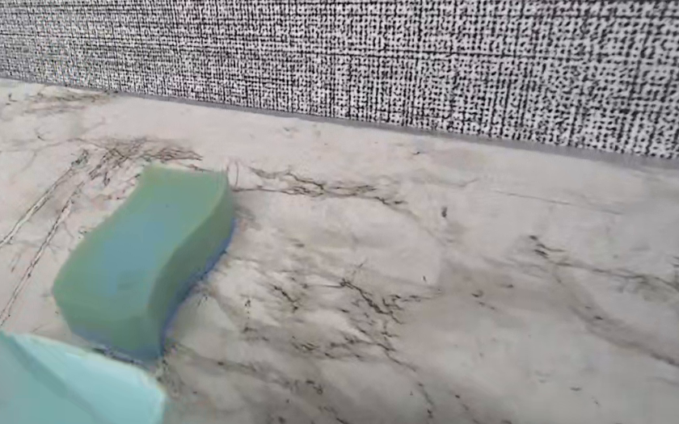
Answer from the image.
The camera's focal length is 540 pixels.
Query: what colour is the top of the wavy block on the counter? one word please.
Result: green
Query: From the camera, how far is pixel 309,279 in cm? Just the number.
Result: 29.3
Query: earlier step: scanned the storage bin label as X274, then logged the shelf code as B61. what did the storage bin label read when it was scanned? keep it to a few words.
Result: it read X274
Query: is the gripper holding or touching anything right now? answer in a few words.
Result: no, nothing
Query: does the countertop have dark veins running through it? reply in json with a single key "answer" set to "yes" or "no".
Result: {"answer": "yes"}
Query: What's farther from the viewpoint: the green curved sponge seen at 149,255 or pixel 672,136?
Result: pixel 672,136
